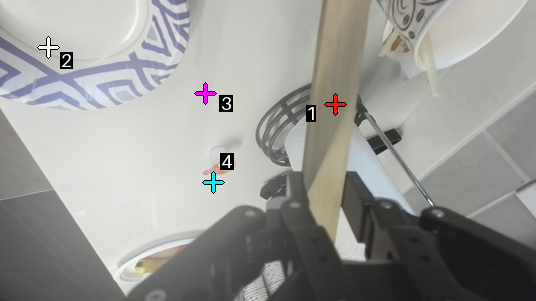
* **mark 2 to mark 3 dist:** 15.0 cm
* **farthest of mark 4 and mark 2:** mark 4
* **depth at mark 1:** 14.6 cm
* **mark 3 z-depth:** 34.9 cm
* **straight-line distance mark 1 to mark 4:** 44.3 cm
